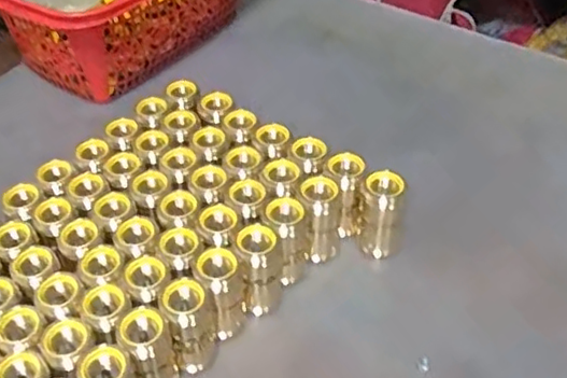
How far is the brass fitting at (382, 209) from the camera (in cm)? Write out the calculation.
Opposite edges: (388, 169), (373, 258)
Physical size ≈ 6.6 cm
Size in pixels = √((388 − 373)² + (258 − 169)²) = 90 px
Focal length ≈ 670 px
Depth = focal length × physical size ÷ size in pixels = 670 × 6.6 ÷ 90 = 49.1 cm
